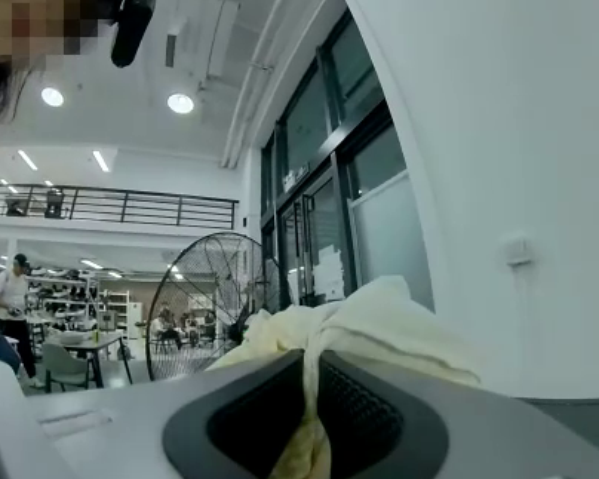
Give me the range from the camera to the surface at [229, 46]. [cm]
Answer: 307.6 cm
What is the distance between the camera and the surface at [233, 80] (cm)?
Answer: 371.8 cm
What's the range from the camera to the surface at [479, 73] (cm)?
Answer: 62.8 cm
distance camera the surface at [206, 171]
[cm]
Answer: 516.5 cm
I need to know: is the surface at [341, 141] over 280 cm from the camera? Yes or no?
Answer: no
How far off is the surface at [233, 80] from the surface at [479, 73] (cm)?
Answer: 433.7 cm
